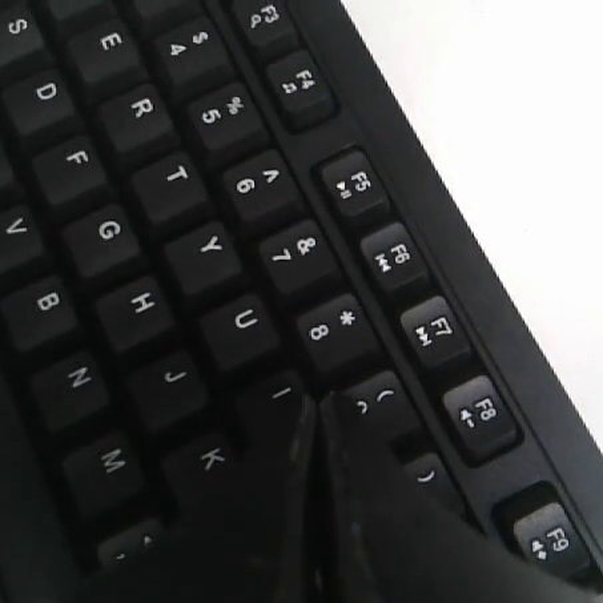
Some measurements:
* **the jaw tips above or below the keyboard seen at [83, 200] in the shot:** Below.
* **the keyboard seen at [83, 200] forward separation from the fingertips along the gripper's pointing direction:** 5.1 centimeters.
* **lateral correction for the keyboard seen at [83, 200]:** Left by 5.3 centimeters.
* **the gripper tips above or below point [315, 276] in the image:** Below.
